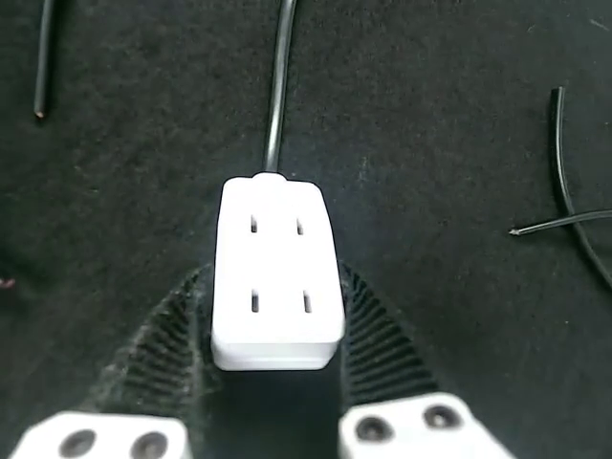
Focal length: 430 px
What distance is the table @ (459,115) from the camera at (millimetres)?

172 mm

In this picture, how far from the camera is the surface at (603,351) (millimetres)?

180 mm

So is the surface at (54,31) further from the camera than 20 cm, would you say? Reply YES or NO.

NO

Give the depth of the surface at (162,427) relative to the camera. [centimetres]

7.2 cm

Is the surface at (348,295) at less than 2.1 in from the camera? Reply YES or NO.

NO

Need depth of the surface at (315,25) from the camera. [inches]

6.1 in

